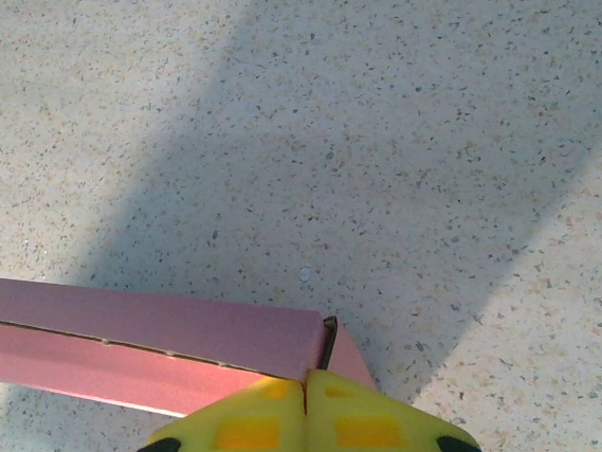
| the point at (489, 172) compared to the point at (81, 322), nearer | The point at (81, 322). |
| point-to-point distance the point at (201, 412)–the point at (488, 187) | 0.193 m. |
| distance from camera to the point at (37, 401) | 0.270 m. |
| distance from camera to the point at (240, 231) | 0.254 m. |
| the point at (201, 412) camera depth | 0.072 m. |
